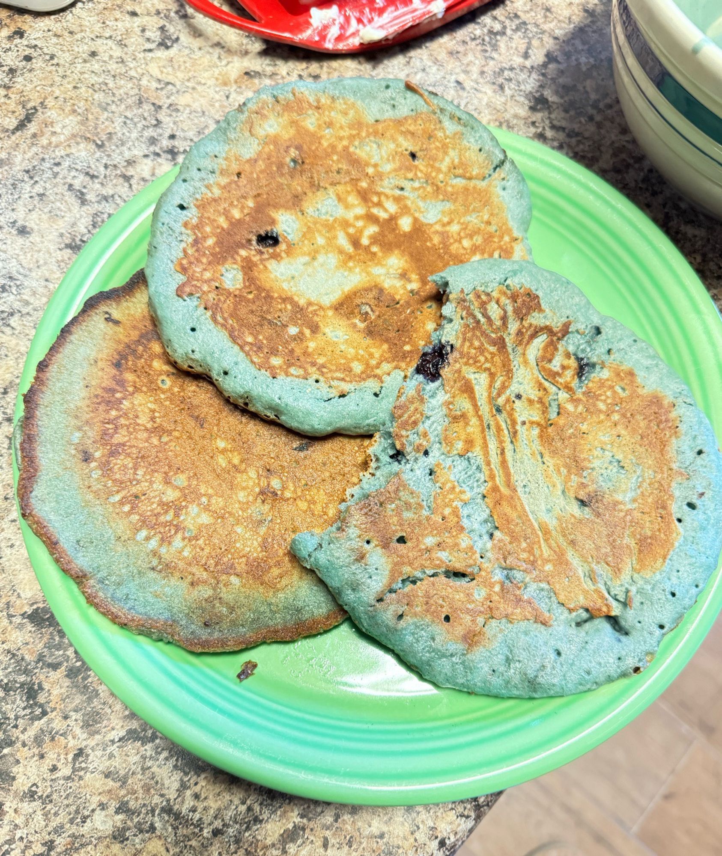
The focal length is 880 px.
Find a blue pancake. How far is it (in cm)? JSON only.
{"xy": [323, 245], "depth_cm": 33.2}
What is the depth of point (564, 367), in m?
0.32
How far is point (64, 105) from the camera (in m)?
0.41
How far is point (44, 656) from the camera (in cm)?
35.7
